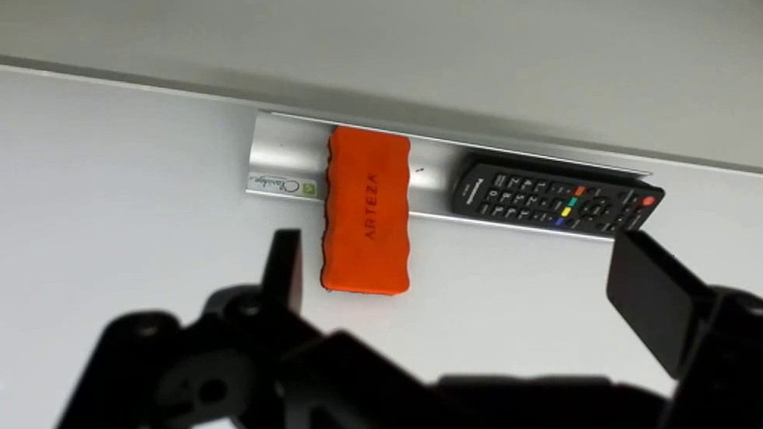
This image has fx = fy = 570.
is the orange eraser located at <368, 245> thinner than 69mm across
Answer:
yep
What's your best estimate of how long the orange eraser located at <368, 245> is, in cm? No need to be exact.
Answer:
11cm
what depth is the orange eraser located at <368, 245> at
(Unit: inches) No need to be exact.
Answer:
15in
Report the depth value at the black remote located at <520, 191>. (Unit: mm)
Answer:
423mm
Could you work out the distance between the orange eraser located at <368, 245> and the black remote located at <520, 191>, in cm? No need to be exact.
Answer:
13cm
